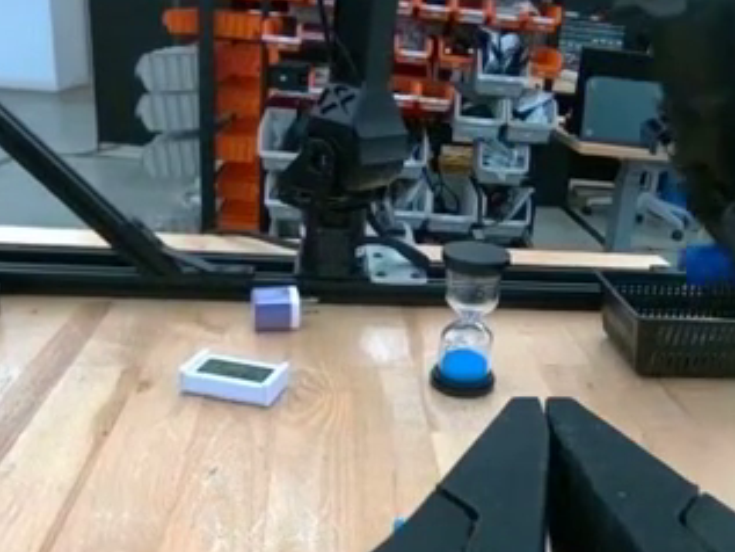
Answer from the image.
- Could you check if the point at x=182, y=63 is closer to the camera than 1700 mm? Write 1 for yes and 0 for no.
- 0
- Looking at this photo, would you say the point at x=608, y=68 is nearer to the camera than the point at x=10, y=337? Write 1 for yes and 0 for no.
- 0
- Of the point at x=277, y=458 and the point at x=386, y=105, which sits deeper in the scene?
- the point at x=386, y=105
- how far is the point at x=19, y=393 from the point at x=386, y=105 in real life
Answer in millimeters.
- 330 mm
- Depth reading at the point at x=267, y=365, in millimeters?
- 514 mm
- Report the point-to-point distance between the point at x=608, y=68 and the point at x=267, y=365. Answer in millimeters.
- 1869 mm
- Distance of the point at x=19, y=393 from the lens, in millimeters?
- 495 mm
